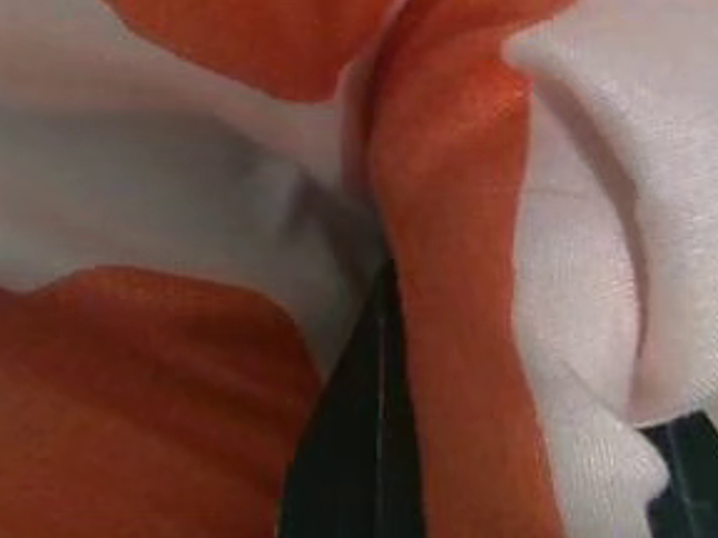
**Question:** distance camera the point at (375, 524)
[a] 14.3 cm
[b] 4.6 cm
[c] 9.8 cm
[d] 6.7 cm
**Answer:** [d] 6.7 cm

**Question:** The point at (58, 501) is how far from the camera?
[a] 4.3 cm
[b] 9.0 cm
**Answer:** [b] 9.0 cm

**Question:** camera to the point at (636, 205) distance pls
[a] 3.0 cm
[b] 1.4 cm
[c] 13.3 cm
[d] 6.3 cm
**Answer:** [d] 6.3 cm

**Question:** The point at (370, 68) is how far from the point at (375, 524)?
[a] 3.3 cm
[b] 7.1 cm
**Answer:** [a] 3.3 cm

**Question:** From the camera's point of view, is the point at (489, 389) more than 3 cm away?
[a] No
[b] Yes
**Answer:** [b] Yes

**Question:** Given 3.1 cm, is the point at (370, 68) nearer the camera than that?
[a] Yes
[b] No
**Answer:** [b] No

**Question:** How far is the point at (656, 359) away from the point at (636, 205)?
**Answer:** 1.0 cm

